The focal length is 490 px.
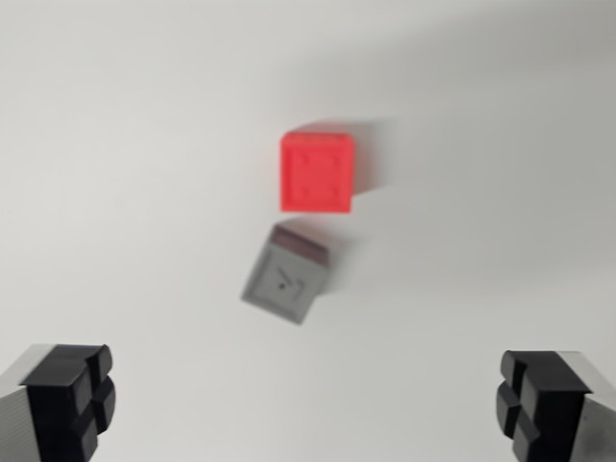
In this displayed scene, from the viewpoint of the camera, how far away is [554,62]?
38.5 centimetres

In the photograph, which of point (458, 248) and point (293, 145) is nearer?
point (293, 145)

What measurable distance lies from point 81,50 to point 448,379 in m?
0.428

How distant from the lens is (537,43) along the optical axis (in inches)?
15.01

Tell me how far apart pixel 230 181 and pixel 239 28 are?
0.397 ft

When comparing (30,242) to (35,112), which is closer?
(35,112)

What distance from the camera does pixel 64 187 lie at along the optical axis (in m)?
0.419

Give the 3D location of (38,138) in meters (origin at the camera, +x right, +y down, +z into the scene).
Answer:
(-0.230, -0.078, 0.407)

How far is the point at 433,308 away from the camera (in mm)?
446

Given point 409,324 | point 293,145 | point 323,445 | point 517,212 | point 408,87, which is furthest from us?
point 323,445

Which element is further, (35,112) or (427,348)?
(427,348)

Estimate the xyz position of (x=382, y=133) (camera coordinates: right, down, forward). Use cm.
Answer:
(5.5, -8.2, 40.2)

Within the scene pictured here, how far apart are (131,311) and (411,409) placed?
282mm

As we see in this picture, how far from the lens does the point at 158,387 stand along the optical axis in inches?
18.65

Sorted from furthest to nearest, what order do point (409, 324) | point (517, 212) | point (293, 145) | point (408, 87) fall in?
point (409, 324) > point (517, 212) > point (408, 87) > point (293, 145)

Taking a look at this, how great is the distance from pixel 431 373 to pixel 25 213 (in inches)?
15.52

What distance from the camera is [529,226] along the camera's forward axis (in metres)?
0.423

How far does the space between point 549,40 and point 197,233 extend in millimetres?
325

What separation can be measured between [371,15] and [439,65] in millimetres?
66

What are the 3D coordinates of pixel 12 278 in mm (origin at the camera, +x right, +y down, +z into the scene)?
(-273, 42, 443)

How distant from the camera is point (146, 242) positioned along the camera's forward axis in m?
0.432

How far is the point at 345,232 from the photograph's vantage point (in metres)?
0.427

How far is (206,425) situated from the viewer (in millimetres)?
486
